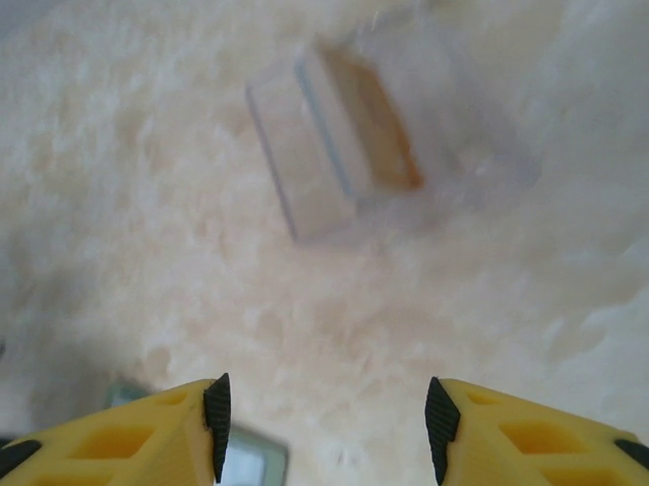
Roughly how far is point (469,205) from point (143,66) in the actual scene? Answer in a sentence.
I get 32.4 cm.
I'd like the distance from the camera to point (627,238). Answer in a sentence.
The camera is 18.5 cm from point (627,238).
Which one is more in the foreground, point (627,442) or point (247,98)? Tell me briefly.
Point (627,442).
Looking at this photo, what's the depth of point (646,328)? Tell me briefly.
About 17.5 cm.
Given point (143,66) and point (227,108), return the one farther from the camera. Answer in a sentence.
The more distant is point (143,66).
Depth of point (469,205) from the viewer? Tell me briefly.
About 21.9 cm from the camera.
